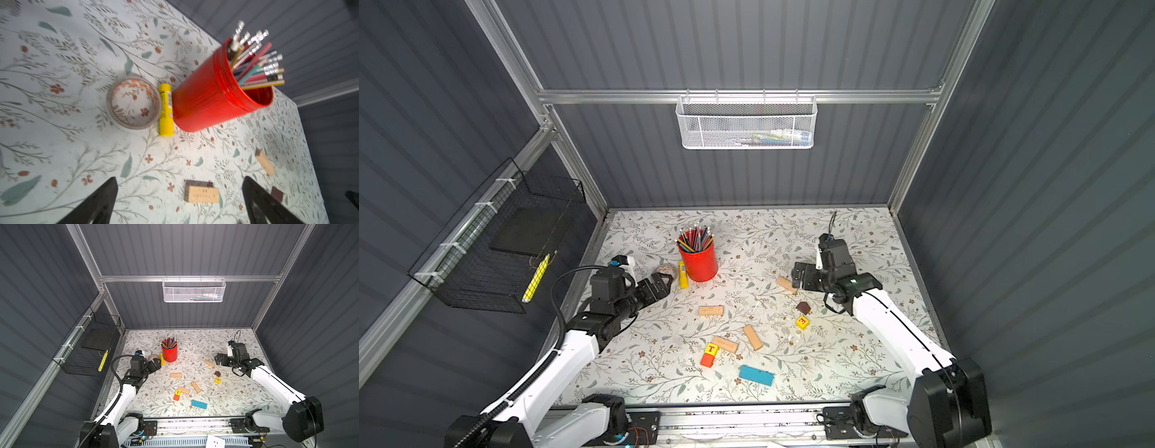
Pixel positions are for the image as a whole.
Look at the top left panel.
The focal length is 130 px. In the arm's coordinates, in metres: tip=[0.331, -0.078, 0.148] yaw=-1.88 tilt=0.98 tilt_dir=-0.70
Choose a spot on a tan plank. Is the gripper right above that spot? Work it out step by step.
Tan plank: pixel (201, 194)
Where the gripper would land: (135, 178)
Offset right in the image: about 0.123 m
Offset up in the image: about -0.029 m
Image right, in the arm's axes = (cos(yaw), sin(yaw)) = (cos(-1.88), sin(-1.88)) = (-0.304, -0.953)
Image up, in the arm's axes = (-sin(yaw), cos(yaw)) = (0.953, -0.304)
Move = offset right * image right + offset up * image up = 0.123 * (-0.304, -0.953) + (-0.029) * (0.953, -0.304) = (-0.065, -0.108) m
Goal = tip + move = (0.331, -0.078) + (-0.065, -0.108) = (0.266, -0.186) m
Distance to move = sqrt((-0.065)^2 + (-0.108)^2) = 0.126 m
Lined up (within 0.02 m)? 0.126 >= 0.02, so no
